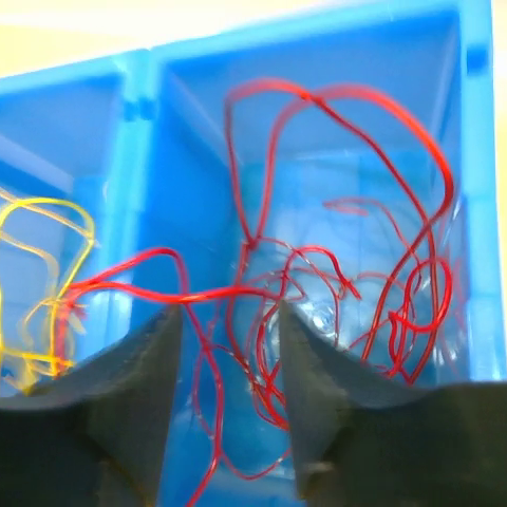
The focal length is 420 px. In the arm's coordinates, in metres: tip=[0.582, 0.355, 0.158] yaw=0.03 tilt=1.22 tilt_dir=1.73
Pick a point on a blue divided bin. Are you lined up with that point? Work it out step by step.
Blue divided bin: at (116, 134)
Spot straight below the gripper: (299, 344)
Error right in the image ≈ -0.064 m
Error up in the image ≈ 0.094 m
Image right, in the arm's axes = (cos(yaw), sin(yaw)) = (cos(0.03), sin(0.03)) = (1.000, 0.030)
Image up, in the arm's axes = (-sin(yaw), cos(yaw)) = (-0.030, 1.000)
Move = error right * image right + error up * image up = -0.064 * (1.000, 0.030) + 0.094 * (-0.030, 1.000) = (-0.067, 0.092) m
New position = tip + move = (0.582, 0.355) + (-0.067, 0.092) = (0.515, 0.447) m
Length of the move = sqrt((-0.067)^2 + 0.092^2) = 0.114 m
Lined up (within 0.02 m)? 0.114 >= 0.02, so no
